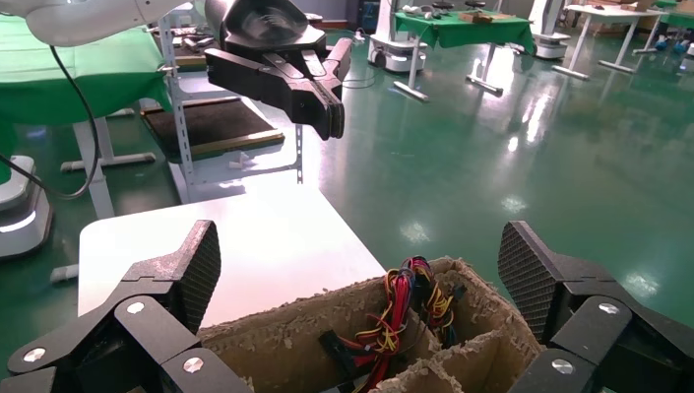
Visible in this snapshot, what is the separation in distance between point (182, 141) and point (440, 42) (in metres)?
2.788

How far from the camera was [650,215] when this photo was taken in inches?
103.15

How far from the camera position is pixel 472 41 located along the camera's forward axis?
3911mm

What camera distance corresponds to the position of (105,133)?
2.357 metres

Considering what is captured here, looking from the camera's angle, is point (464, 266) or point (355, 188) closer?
point (464, 266)

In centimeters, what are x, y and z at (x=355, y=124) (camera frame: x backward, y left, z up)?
(-345.4, -6.6, 57.3)

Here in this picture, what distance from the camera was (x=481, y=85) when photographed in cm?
446.4

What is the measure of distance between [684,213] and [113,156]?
3.450 m

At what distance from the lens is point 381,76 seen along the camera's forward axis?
460.0cm

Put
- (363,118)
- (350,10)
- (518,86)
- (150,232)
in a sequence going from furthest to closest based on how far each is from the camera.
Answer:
(350,10) → (518,86) → (363,118) → (150,232)

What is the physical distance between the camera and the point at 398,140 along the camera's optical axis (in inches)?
127.04

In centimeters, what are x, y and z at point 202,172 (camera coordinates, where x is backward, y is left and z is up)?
(-178.2, 60.9, 9.9)

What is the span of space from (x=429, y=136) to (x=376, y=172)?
30.25 inches

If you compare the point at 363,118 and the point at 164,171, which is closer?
the point at 164,171

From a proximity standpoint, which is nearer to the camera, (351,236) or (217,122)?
(351,236)

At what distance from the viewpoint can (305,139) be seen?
315.2 cm

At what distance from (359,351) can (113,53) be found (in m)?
1.456

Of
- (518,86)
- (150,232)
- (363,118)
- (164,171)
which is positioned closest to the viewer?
(150,232)

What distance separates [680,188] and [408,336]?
329.7 cm

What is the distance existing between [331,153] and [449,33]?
65.13 inches

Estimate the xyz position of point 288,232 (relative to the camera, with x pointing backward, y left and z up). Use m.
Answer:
(-1.009, 0.138, -0.086)

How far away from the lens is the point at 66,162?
2.498 m

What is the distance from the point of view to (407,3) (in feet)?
15.324
